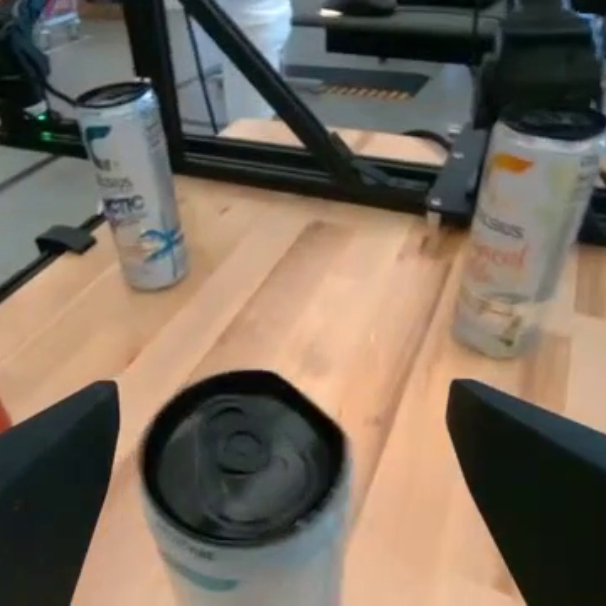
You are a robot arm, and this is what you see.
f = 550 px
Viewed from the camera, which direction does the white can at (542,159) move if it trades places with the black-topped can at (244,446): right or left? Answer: left
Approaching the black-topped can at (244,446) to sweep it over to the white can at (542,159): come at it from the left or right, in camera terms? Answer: left
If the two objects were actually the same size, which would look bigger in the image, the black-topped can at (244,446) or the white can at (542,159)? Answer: the black-topped can
